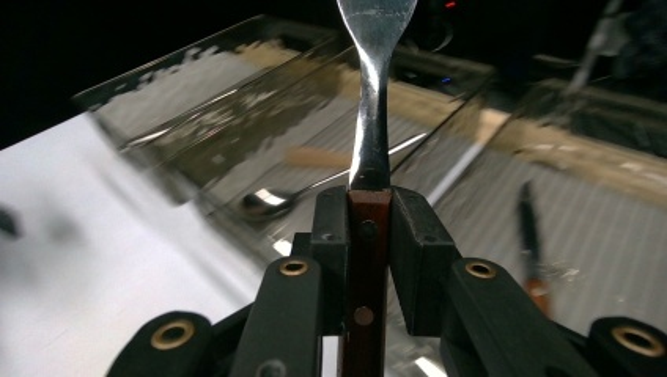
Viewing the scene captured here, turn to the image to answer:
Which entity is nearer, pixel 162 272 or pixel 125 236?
pixel 162 272

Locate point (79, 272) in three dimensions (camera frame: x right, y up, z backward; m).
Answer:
(-0.220, -0.073, -0.294)

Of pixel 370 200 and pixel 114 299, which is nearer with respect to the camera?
pixel 370 200

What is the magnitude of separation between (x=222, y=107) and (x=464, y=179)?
0.227 m

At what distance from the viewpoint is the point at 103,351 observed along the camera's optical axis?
0.794ft

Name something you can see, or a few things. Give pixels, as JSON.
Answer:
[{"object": "fork", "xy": [370, 118]}]

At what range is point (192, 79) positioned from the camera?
17.69 inches

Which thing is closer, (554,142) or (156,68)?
(554,142)

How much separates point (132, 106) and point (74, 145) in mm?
109

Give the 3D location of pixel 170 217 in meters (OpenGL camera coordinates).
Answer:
(-0.156, -0.028, -0.328)

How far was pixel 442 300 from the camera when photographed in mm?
69

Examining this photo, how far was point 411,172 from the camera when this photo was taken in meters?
0.255

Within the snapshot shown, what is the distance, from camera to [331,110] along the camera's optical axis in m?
0.418

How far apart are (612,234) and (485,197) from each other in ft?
0.316

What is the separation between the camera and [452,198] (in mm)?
234

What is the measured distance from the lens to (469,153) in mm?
343

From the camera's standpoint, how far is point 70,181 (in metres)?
0.385

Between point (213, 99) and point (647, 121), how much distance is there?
47.5 centimetres
